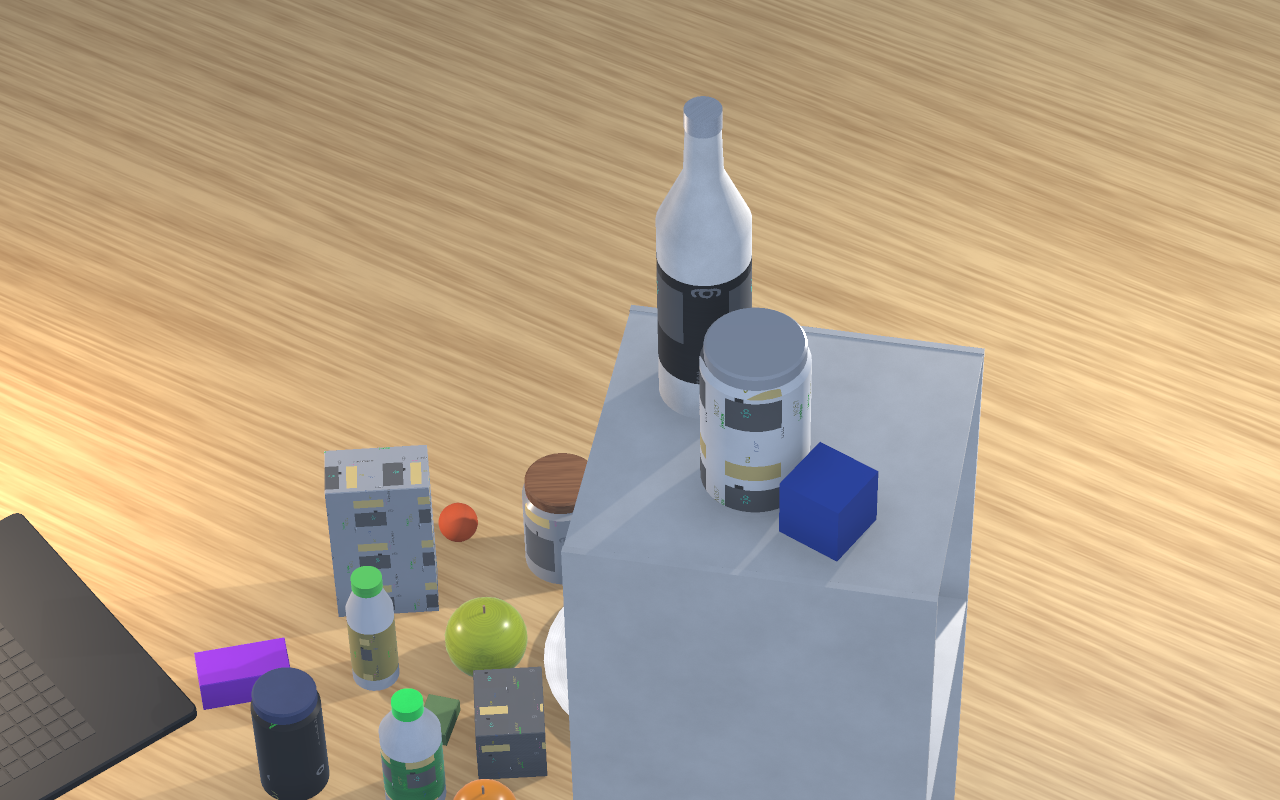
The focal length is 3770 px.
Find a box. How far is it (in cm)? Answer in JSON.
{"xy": [236, 670], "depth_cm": 365.0}
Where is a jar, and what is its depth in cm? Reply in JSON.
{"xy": [289, 734], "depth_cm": 350.3}
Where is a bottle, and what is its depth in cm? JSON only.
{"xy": [411, 750], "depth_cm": 349.8}
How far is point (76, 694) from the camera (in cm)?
366.5
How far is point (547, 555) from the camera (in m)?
3.736
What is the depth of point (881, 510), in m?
2.991
